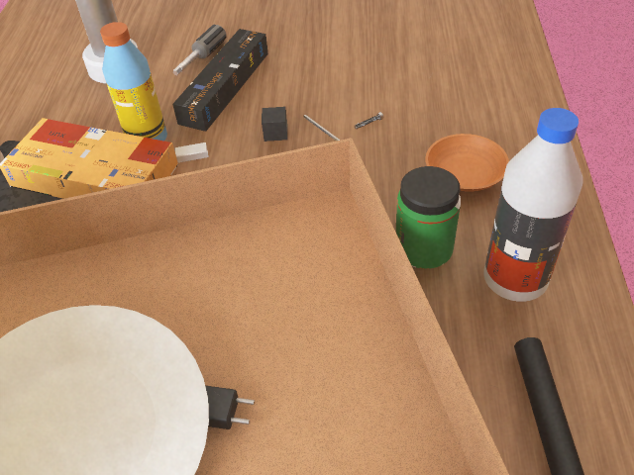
**Question:** How much more distant than the jar at (x=428, y=216) is the box at (x=221, y=80), in cm? No need to be exact.
**Answer:** ~24 centimetres

**Question:** Estimate how far from the lens the cube at (x=274, y=124) is. (in cm) No need to be exact.
**Answer:** ~83 centimetres

**Question:** What distance is the bowl at (x=470, y=160) from the camera at, in cm? No need to be exact.
**Answer:** ~80 centimetres

**Question:** How far from the camera would you say point (x=167, y=418) is, in cm? No need to be exact.
**Answer:** ~58 centimetres

**Question:** is point (x=593, y=34) more distant from the lens than point (x=397, y=450)
**Answer:** Yes

**Question:** Let me check the distance from the jar at (x=428, y=216) to the bowl at (x=470, y=160). (in cm) No need to be exact.
**Answer:** ~19 centimetres

**Question:** I need the actual distance from the cube at (x=274, y=124) to the box at (x=221, y=80), not the on-screen one. (in cm) No need to be exact.
**Answer:** ~11 centimetres

